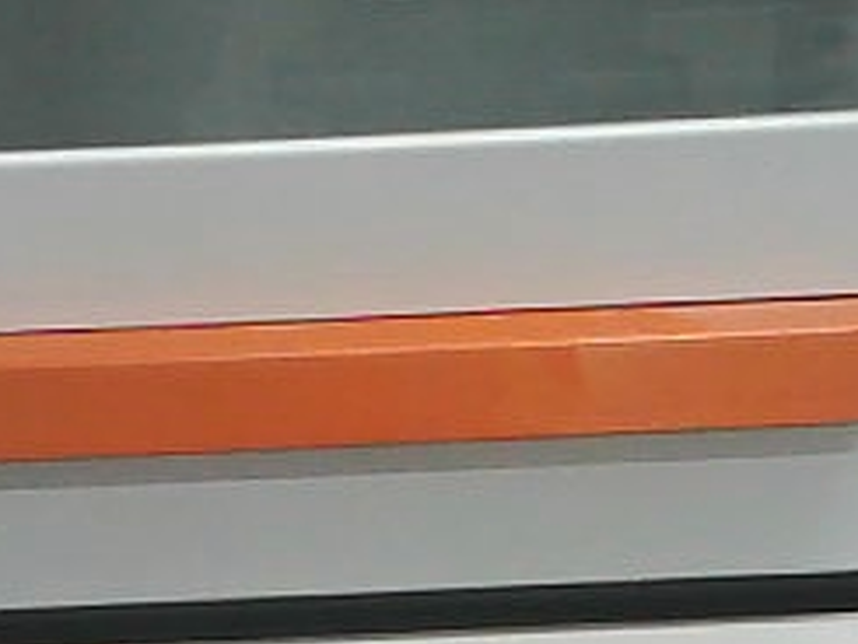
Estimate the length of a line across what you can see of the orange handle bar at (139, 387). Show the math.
Physical size ≈ 2.9 cm
Endpoints: (137, 328), (143, 457)
Apparent size = √((143 − 137)² + (457 − 328)²) = 129 px
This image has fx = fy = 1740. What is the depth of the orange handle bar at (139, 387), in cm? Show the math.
Depth = focal length × physical size / apparent size = 1740 × 2.9 / 129 = 39.1 cm
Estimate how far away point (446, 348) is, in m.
0.379
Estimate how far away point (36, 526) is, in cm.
40.7
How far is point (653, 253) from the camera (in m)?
0.392
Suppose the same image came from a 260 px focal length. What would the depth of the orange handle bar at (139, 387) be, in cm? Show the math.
Depth = focal length × physical size / apparent size = 260 × 2.9 / 129 = 5.8 cm
